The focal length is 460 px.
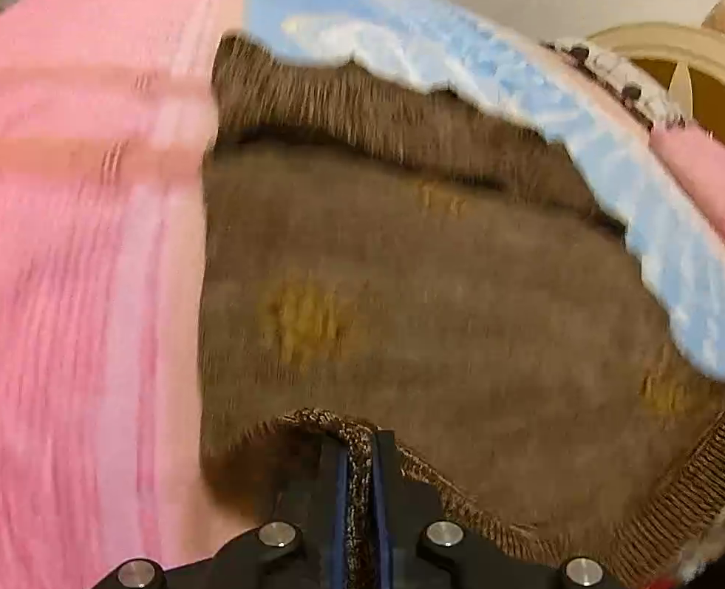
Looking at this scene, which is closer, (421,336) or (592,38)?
(421,336)

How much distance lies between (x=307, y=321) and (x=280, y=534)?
5.81 inches

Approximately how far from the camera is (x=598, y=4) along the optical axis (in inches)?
63.93

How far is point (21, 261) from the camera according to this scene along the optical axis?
0.552 ft

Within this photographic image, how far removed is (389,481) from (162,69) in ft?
1.21

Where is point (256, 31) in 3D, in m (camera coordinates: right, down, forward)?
(-0.119, -0.307, 0.454)

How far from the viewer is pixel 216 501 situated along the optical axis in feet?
0.49

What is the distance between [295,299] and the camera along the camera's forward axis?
222 millimetres

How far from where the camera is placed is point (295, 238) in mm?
248

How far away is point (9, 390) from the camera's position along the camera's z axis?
0.14m

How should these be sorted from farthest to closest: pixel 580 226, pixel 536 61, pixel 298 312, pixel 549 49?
1. pixel 549 49
2. pixel 536 61
3. pixel 580 226
4. pixel 298 312

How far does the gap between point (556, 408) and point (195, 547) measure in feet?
0.69

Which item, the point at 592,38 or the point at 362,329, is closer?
the point at 362,329

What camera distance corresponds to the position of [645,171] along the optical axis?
754 millimetres

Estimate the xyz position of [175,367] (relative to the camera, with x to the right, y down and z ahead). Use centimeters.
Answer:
(-7.8, 3.0, 17.6)

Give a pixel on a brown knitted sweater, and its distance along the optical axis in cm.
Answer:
(422, 291), 26.1 cm

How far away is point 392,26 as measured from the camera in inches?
27.56

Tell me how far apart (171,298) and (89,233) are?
5.8 cm
